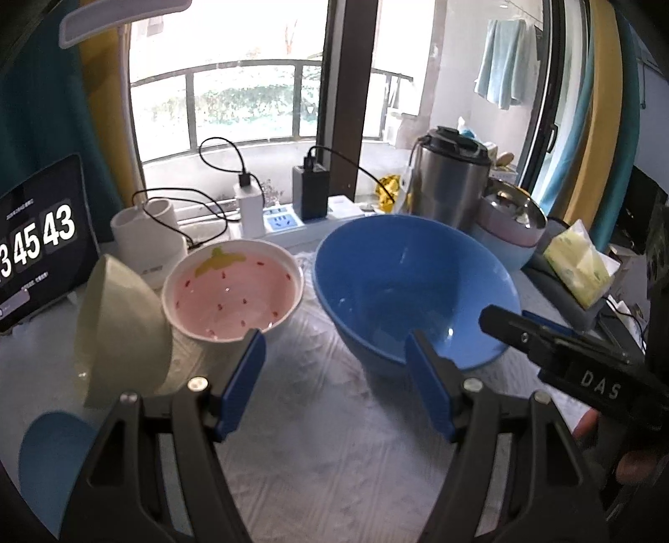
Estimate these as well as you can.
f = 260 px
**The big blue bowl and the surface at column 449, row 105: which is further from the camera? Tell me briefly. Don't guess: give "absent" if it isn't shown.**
The more distant is the surface at column 449, row 105.

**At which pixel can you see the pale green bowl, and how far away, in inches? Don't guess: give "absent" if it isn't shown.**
column 121, row 326, 4.3 inches

